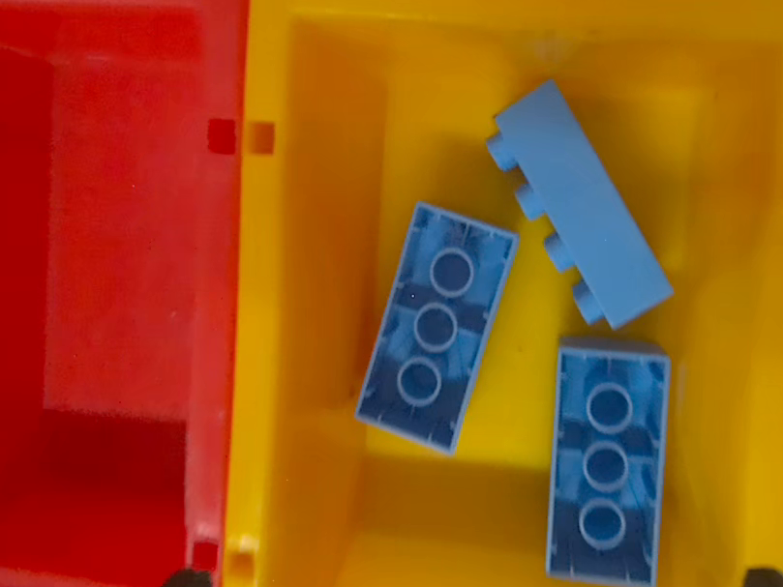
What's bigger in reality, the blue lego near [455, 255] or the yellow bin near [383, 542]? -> yellow bin
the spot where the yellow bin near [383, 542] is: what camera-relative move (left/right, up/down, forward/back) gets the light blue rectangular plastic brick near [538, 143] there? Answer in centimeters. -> left by 4.7, down by 11.8, forward by 3.9
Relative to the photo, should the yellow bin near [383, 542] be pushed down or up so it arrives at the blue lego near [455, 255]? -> up
